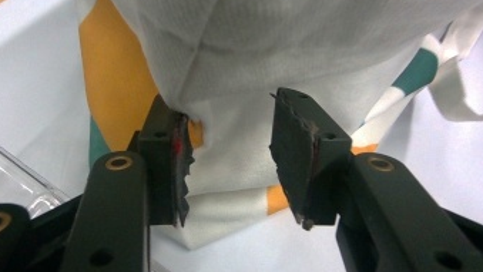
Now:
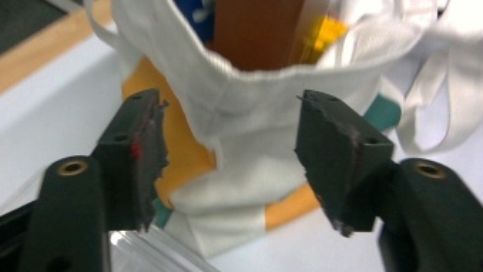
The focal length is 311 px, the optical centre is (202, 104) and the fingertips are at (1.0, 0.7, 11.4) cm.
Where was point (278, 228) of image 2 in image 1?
[282, 211]
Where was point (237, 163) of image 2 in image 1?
[233, 136]
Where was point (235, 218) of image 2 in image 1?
[231, 202]
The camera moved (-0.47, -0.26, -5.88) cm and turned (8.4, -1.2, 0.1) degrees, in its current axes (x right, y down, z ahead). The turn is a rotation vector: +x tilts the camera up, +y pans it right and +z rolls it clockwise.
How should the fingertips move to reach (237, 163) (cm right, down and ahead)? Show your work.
Same point in image 1: (233, 136)
Lens distortion: small
Corrected for the turn = (233, 136) rotated by (-8.4, 1.2, -0.1) degrees = (241, 183)
Disparity in y = 183 - 163 = 20 px
Pixels from centre = 183 - 104 = 79 px
Depth = (focal length · move down - pixels from centre · move ahead) / disparity = (311 · (-0.26) - 79 · (-5.88)) / 20 = (-80.86 - (-464.52)) / 20 = 383.66 / 20 = 19.2 cm
Right of the camera = (x - centre x) · depth / focal length = (237 - 202) · 19.2 / 311 = 2.2 cm
Down from the camera = (y - centre y) · depth / focal length = (163 - 104) · 19.2 / 311 = 3.6 cm
Offset = (right, down, depth) - fingertips = (2.2, 3.6, 19.2) - (1.0, 0.7, 11.4) = (1.2, 2.9, 7.8) cm
Is that point where the fingertips would close? no
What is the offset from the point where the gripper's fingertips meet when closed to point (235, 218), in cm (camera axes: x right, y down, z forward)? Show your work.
Same point in image 1: (231, 202)
Lens distortion: small
Corrected for the turn = (231, 202) rotated by (-8.4, 1.2, -0.1) degrees = (240, 255)
Disparity in y = 255 - 218 = 37 px
Pixels from centre = 255 - 104 = 151 px
Depth = (focal length · move down - pixels from centre · move ahead) / disparity = (311 · (-0.26) - 151 · (-5.88)) / 37 = (-80.86 - (-887.88)) / 37 = 807.02 / 37 = 21.8 cm
Right of the camera = (x - centre x) · depth / focal length = (235 - 202) · 21.8 / 311 = 2.3 cm
Down from the camera = (y - centre y) · depth / focal length = (218 - 104) · 21.8 / 311 = 8.0 cm
Offset = (right, down, depth) - fingertips = (2.3, 8.0, 21.8) - (1.0, 0.7, 11.4) = (1.3, 7.3, 10.4) cm
Is that point where the fingertips would close? no
